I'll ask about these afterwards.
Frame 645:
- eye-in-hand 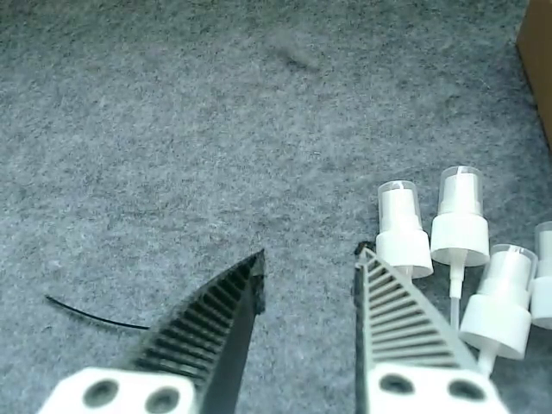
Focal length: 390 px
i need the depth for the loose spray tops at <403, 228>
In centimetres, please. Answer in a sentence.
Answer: Its depth is about 16.7 centimetres.
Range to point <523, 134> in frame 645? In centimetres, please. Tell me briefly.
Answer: Somewhere near 19.4 centimetres.
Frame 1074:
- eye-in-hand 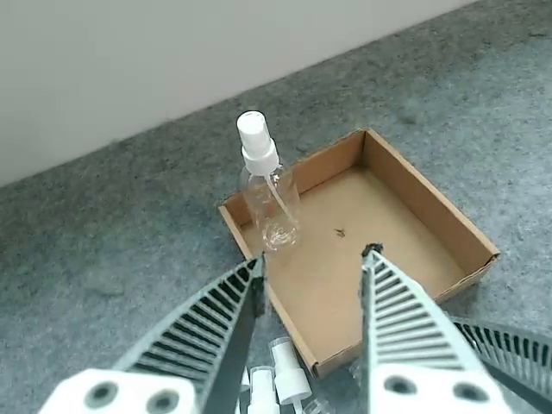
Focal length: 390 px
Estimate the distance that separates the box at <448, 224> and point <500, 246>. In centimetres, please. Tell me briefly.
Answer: Estimated: 5.2 centimetres.
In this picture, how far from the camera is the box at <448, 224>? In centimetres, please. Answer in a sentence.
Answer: Its depth is about 30.2 centimetres.
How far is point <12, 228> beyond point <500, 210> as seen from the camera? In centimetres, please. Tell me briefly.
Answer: 7.1 centimetres.
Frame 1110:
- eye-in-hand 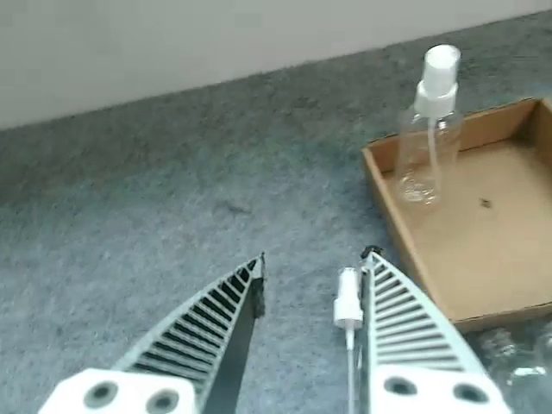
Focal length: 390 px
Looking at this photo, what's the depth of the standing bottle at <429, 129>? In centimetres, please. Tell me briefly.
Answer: Depth: 25.6 centimetres.
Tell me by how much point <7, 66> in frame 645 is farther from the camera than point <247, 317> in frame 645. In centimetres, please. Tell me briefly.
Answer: 17.5 centimetres, approximately.
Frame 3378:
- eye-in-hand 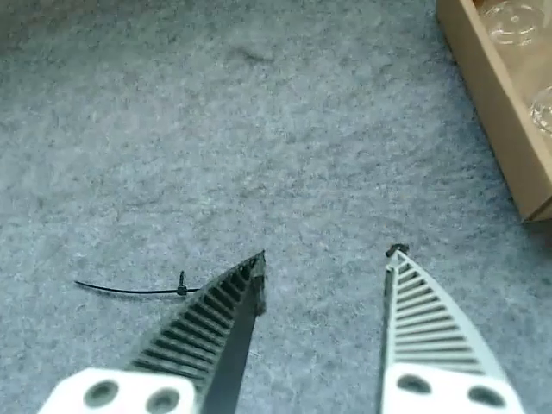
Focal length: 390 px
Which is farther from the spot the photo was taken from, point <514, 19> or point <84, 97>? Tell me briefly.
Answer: Point <84, 97>, I'd say.
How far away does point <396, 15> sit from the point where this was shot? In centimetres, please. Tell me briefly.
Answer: 26.1 centimetres or so.
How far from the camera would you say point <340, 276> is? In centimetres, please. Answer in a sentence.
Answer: The camera is 20.9 centimetres from point <340, 276>.
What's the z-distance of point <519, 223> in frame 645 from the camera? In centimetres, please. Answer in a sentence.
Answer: The camera is 17.7 centimetres from point <519, 223> in frame 645.
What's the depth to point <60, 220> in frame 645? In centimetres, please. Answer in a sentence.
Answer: It's roughly 22.3 centimetres from the lens.
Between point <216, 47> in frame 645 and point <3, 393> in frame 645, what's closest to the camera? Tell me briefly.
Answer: Going with point <3, 393> in frame 645.
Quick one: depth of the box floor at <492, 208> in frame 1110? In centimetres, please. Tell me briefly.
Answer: Approximately 31.2 centimetres.
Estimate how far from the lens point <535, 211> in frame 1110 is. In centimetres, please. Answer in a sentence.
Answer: It's roughly 30.4 centimetres from the lens.
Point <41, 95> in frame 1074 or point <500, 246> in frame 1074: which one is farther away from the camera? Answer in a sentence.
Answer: That would be point <41, 95> in frame 1074.
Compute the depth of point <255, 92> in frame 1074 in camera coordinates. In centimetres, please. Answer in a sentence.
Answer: It's 46.6 centimetres away.
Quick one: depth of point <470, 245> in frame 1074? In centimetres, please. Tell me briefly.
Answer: About 28.7 centimetres from the camera.
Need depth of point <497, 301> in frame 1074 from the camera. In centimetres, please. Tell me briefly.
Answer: Maybe 29.1 centimetres.
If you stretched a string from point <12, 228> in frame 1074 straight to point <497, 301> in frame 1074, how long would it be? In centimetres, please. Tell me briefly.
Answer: Best guess: 45.3 centimetres.
